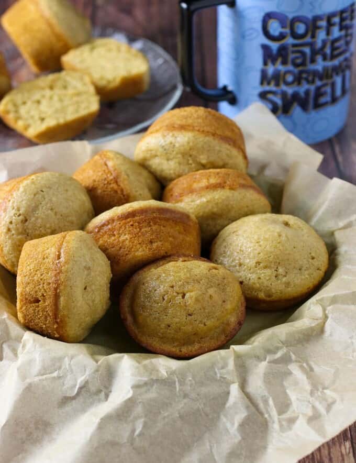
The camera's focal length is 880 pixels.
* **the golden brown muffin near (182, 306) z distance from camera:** 48.4 cm
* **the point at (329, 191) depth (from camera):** 57.7 cm
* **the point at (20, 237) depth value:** 51.5 cm
